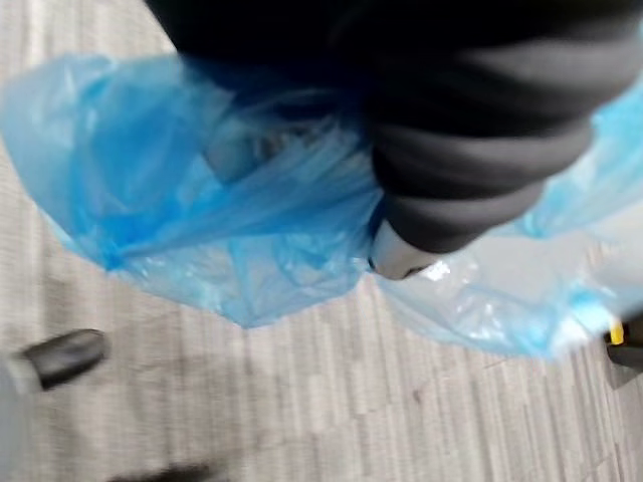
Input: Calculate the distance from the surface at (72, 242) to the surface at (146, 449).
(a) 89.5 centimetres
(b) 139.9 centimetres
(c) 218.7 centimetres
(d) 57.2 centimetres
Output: d
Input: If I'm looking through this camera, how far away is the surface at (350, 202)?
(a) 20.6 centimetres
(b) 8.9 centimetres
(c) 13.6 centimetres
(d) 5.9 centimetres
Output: b
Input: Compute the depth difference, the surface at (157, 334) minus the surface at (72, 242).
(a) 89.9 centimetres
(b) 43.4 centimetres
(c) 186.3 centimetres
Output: b
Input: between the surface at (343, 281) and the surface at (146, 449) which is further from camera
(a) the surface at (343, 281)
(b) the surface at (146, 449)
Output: b
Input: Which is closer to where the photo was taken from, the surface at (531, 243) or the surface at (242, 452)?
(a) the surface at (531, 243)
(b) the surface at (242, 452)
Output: a
